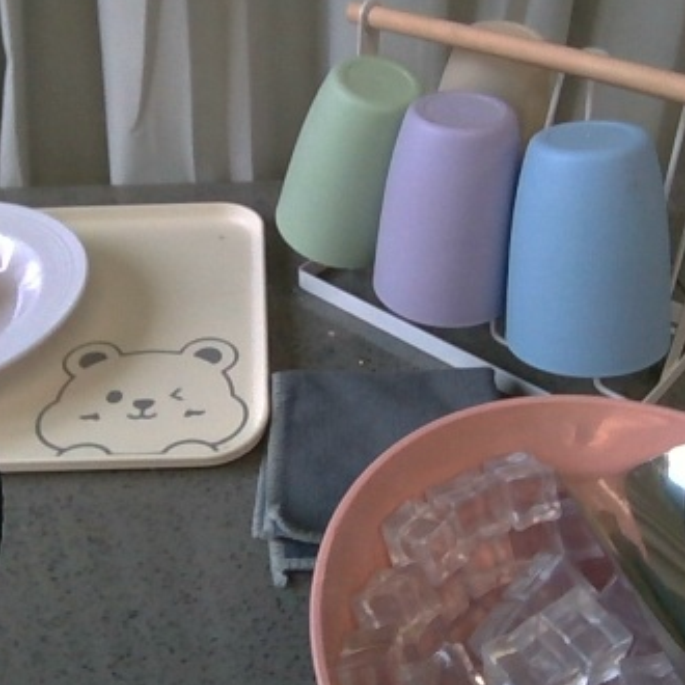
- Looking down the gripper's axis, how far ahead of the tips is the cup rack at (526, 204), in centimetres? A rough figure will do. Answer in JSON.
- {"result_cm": 28}
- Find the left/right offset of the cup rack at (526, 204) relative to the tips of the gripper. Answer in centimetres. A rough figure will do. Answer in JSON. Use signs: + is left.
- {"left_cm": -11}
